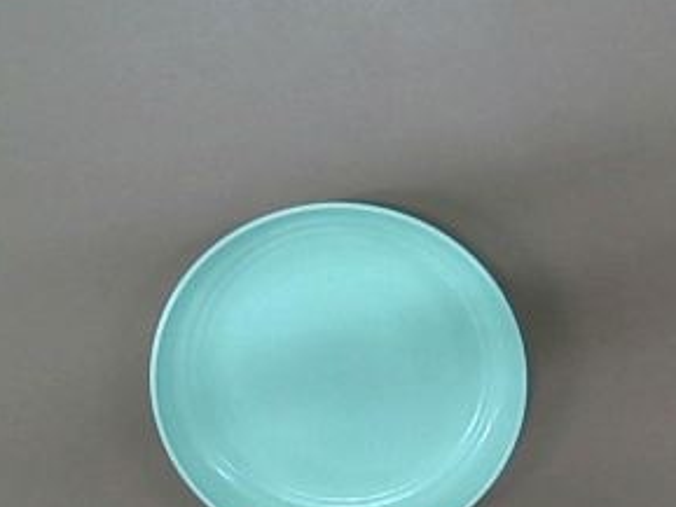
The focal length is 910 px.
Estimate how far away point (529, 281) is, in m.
0.49
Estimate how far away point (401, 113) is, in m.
0.47
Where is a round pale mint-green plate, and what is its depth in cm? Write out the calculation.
Pixel: (338, 374)
Edge pixels: (150, 379), (527, 379)
Size in the image = 527 - 150 = 377 px
Physical size ≈ 19.9 cm
Depth = focal length * physical size / size in the image = 910 * 19.9 / 377 = 48.0 cm
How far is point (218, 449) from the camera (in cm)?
49.9
